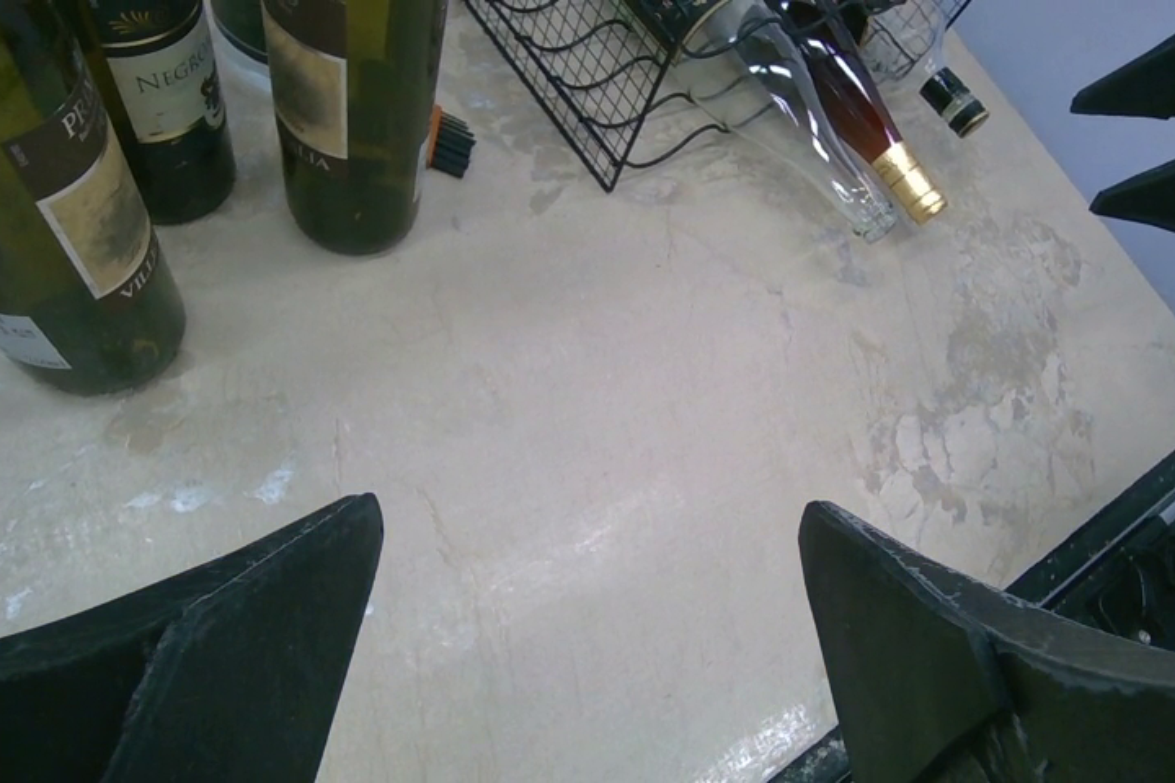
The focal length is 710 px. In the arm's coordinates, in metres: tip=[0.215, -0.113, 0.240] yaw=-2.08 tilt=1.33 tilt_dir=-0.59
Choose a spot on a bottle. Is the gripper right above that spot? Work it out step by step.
Bottle: pixel (353, 48)
Going straight down, the gripper lands at: (457, 649)
Offset right in the picture ~ -0.082 m
Offset up in the picture ~ 0.207 m
Picture right, in the arm's axes = (cos(yaw), sin(yaw)) = (cos(-2.08), sin(-2.08)) = (-0.487, -0.873)
Picture up, in the arm's axes = (-sin(yaw), cos(yaw)) = (0.873, -0.487)
Move = offset right * picture right + offset up * picture up = -0.082 * (-0.487, -0.873) + 0.207 * (0.873, -0.487) = (0.221, -0.029) m
Goal = tip + move = (0.215, -0.113) + (0.221, -0.029) = (0.436, -0.142) m
Distance to move = sqrt(0.221**2 + (-0.029)**2) = 0.223 m
Lined up (within 0.02 m)? 0.223 >= 0.02, so no
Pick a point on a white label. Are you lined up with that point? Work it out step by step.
White label: pixel (165, 80)
Going straight down, the gripper lands at: (457, 649)
Offset right in the picture ~ -0.162 m
Offset up in the picture ~ 0.215 m
Picture right, in the arm's axes = (cos(yaw), sin(yaw)) = (cos(-2.08), sin(-2.08)) = (-0.487, -0.873)
Picture up, in the arm's axes = (-sin(yaw), cos(yaw)) = (0.873, -0.487)
Move = offset right * picture right + offset up * picture up = -0.162 * (-0.487, -0.873) + 0.215 * (0.873, -0.487) = (0.267, 0.037) m
Goal = tip + move = (0.215, -0.113) + (0.267, 0.037) = (0.482, -0.076) m
Distance to move = sqrt(0.267**2 + 0.037**2) = 0.270 m
Lined up (within 0.02 m)? 0.270 >= 0.02, so no
